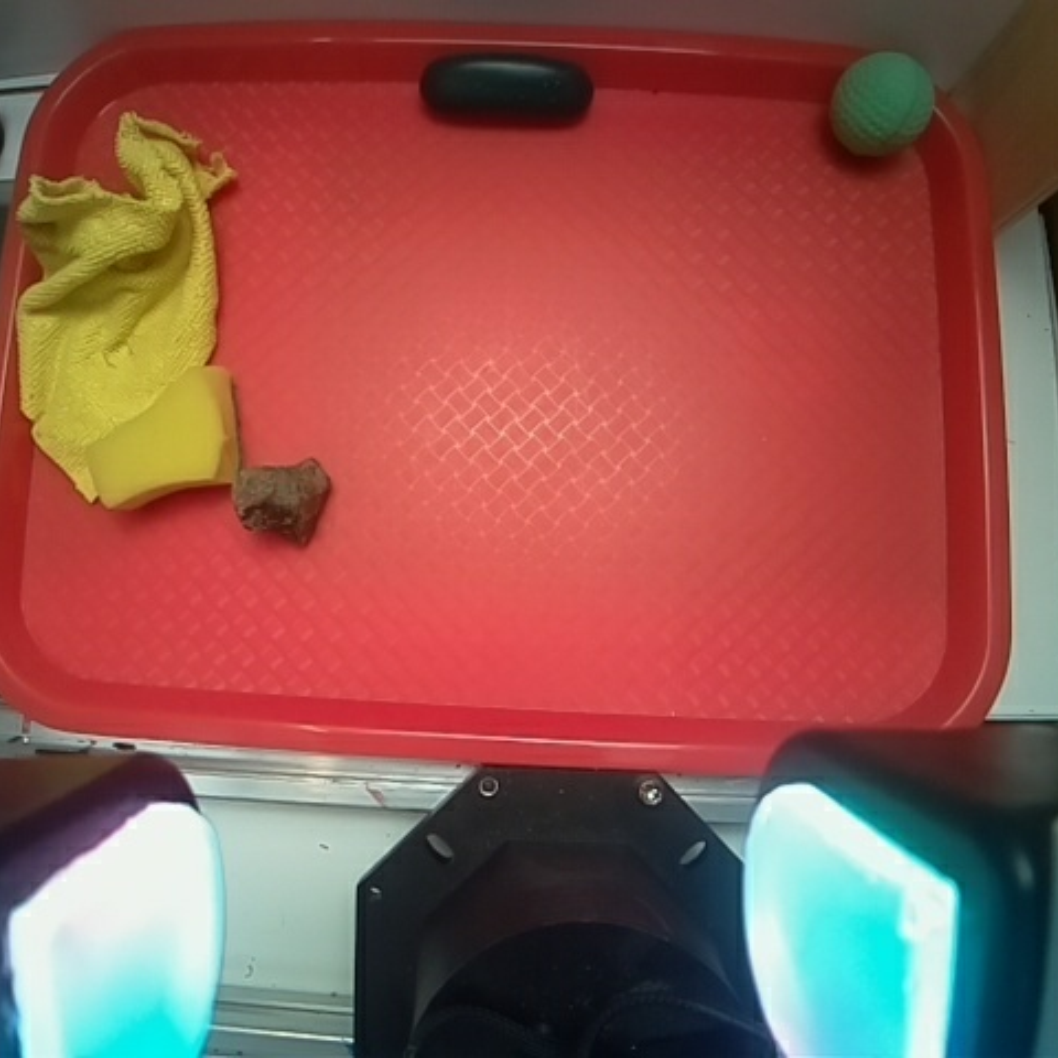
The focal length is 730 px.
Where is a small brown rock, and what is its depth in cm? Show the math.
Position in the image: (285, 499)
Edge pixels: (268, 532), (288, 466)
Span in pixels = √((288 − 268)² + (532 − 466)²) = 69 px
Actual span ≈ 2.5 cm
Depth = focal length × actual span / span in pixels = 730 × 2.5 / 69 = 26.4 cm
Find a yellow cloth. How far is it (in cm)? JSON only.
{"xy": [117, 298], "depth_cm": 27.8}
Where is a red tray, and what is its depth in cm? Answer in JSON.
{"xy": [512, 695], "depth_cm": 27.0}
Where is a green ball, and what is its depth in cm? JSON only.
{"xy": [884, 104], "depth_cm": 26.4}
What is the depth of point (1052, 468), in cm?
28.2
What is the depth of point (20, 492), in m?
0.277
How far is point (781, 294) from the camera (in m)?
0.285
